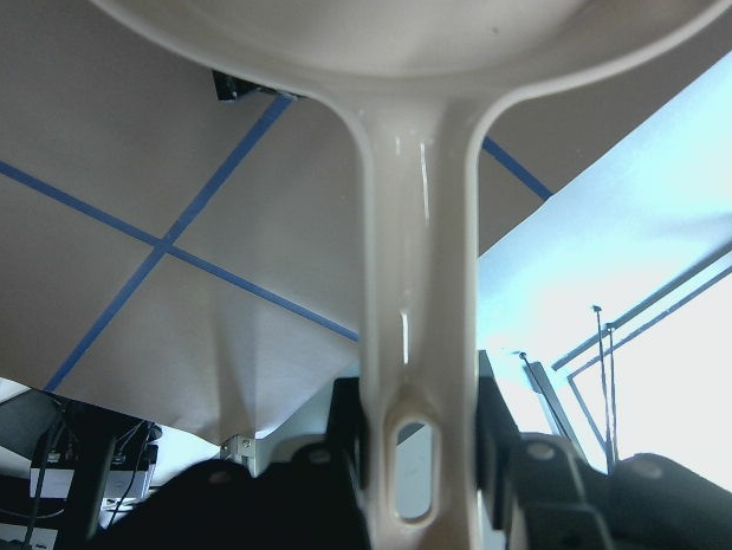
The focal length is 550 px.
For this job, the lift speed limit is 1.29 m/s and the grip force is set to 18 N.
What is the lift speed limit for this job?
The lift speed limit is 1.29 m/s.
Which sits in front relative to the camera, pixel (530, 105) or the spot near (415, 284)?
The spot near (415, 284).
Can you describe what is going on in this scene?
A black gripper holds a glossy, pale object by its narrow handle, which has a slot near the end and widens into a broad part at the top. Behind it is a flat, greyish-brown surface marked with crossing blue lines. Black equipment and cables are at the lower left, and a bright area with thin poles is on the right.
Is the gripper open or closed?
The gripper is closed around the handle of a pale object.
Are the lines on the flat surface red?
No, the lines are blue.
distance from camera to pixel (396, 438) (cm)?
About 14.7 cm.
